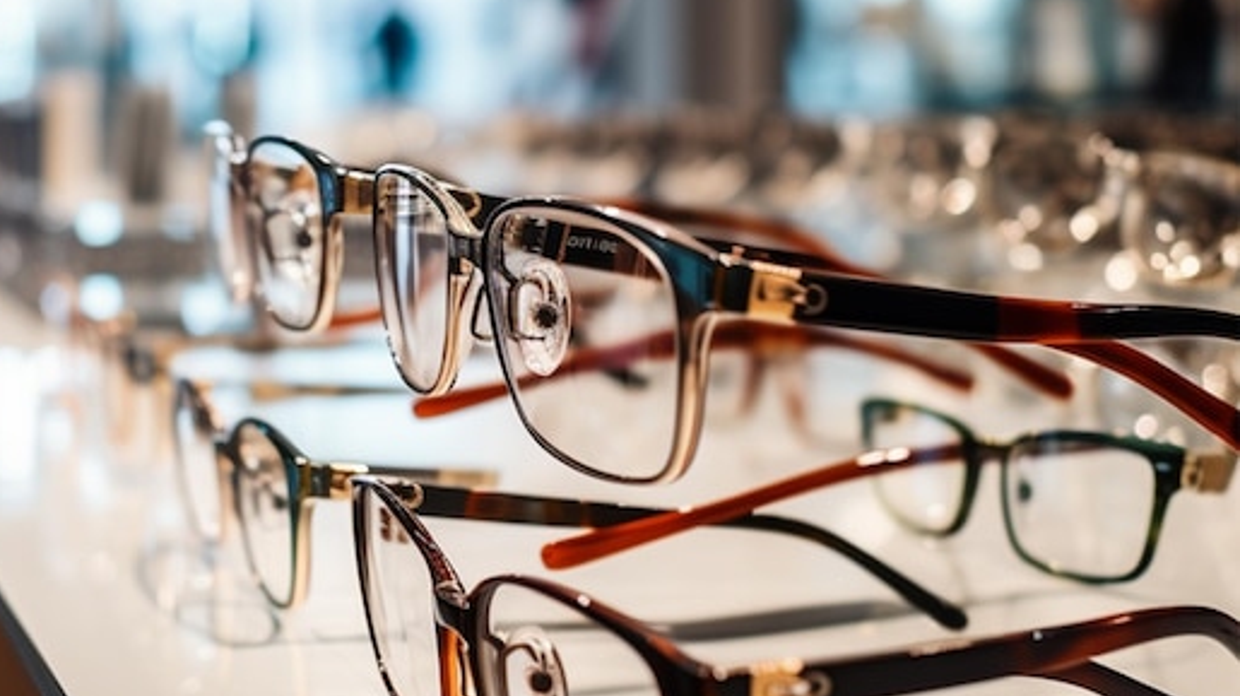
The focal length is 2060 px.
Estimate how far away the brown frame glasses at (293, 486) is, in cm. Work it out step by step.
Opposite edges: (172, 446), (966, 626)
Actual span ≈ 22.5 cm
Span in pixels = sqrt((966 - 172)^2 + (626 - 446)^2) = 814 px
Distance from the camera = focal length * actual span / span in pixels = 2060 * 22.5 / 814 = 56.9 cm
